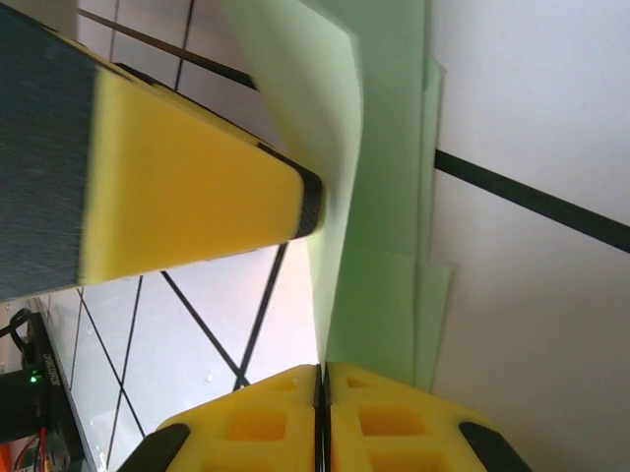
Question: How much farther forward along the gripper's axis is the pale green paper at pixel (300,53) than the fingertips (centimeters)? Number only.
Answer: 6.2

